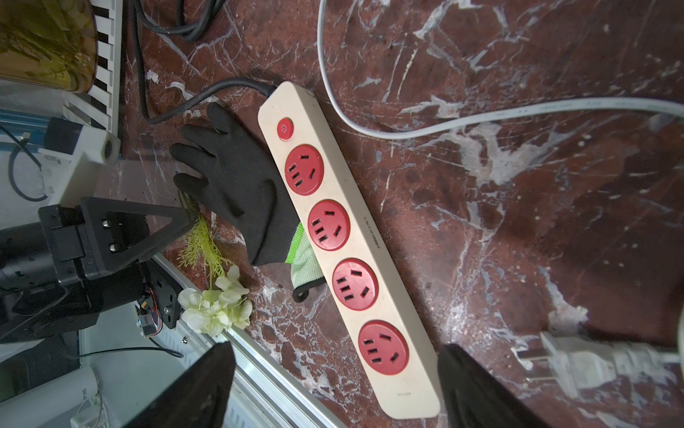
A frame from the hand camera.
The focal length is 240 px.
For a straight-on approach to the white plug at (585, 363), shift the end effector 13.4 centimeters right and 3.6 centimeters down.
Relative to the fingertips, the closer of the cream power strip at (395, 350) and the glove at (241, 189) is the cream power strip.
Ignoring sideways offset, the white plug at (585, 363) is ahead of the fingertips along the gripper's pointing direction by 2.1 centimeters.
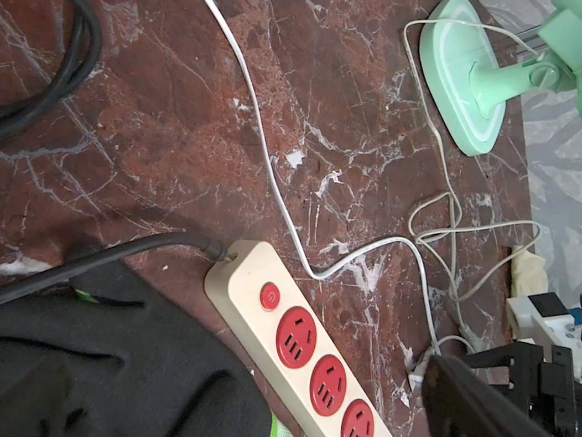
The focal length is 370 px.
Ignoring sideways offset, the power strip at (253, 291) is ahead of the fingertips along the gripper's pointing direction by 11.7 centimeters.
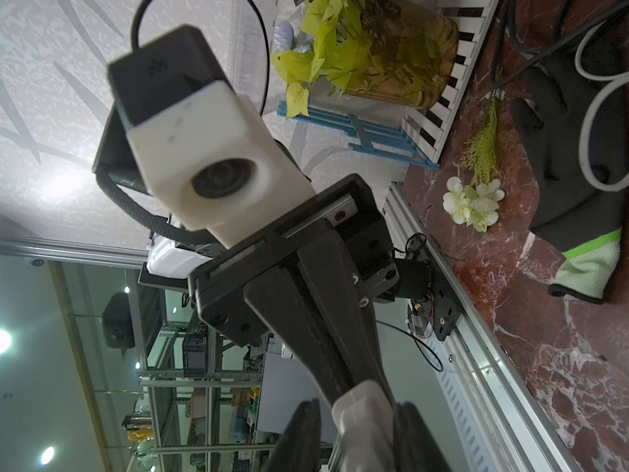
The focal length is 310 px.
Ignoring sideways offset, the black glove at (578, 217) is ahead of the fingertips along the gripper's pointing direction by 19.6 centimeters.
